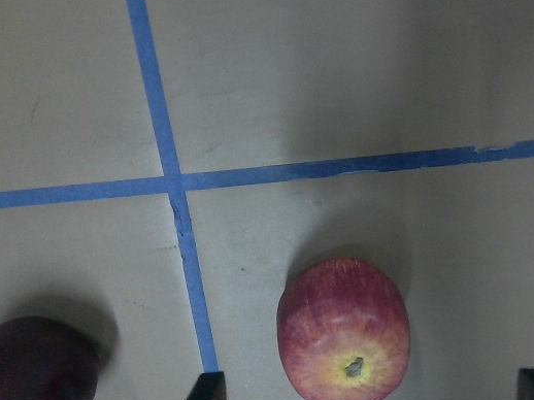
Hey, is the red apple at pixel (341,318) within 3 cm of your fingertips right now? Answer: no
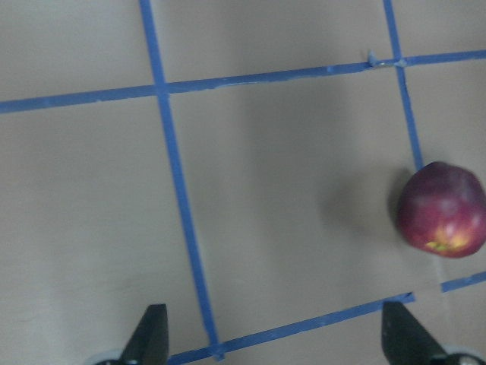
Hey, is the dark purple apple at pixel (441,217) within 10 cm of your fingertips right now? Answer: no
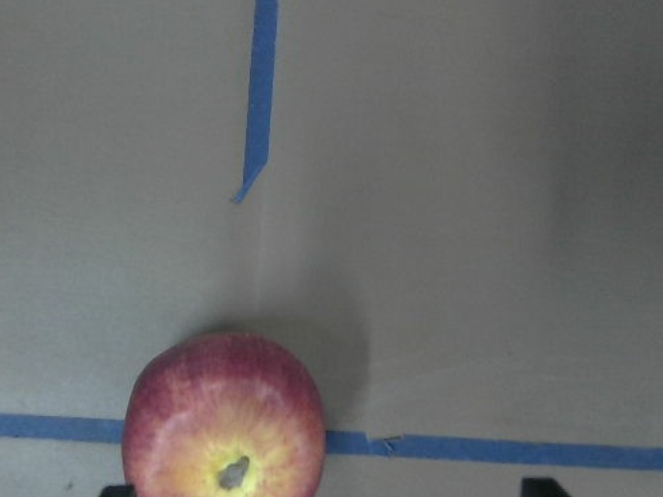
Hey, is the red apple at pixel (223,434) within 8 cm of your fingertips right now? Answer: yes
